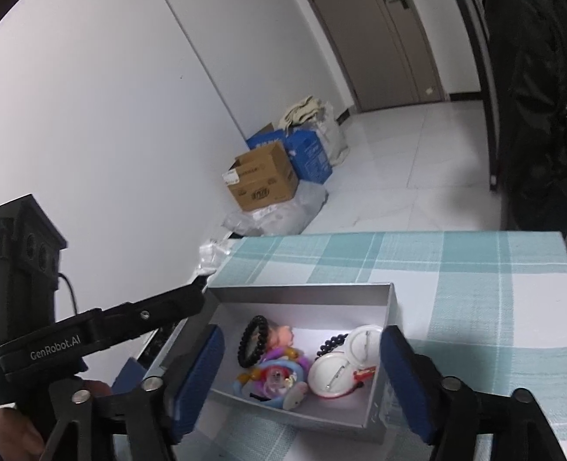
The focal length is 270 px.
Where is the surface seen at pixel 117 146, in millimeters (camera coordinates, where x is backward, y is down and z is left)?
(-841, -333, 630)

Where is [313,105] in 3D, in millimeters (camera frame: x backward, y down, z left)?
(-1304, -665, -148)

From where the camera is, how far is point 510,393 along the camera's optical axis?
0.104 meters

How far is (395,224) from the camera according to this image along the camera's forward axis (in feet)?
3.035

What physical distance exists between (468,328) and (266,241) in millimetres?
292

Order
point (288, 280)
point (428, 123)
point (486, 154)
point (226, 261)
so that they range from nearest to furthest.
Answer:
point (288, 280), point (226, 261), point (486, 154), point (428, 123)

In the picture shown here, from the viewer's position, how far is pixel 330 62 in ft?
6.715

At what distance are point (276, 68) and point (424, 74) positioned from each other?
4.016 feet

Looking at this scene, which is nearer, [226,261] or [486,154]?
[226,261]

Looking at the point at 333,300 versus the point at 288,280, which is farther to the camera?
the point at 288,280

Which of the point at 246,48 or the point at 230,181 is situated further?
the point at 246,48

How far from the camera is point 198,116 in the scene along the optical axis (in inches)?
44.03

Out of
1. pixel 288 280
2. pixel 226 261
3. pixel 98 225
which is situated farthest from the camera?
pixel 98 225

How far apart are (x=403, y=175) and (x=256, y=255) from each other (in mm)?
1027

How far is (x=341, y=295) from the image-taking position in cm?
18.9

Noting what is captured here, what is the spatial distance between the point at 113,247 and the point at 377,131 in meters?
1.753

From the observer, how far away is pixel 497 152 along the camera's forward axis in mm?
694

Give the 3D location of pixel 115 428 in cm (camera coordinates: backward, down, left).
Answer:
(-5.4, 5.9, 5.5)

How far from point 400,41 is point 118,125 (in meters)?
2.081

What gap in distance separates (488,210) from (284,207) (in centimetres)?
80.7

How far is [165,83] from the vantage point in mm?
971

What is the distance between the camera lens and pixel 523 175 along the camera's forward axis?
27.8 centimetres

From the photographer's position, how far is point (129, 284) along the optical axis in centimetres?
88.9
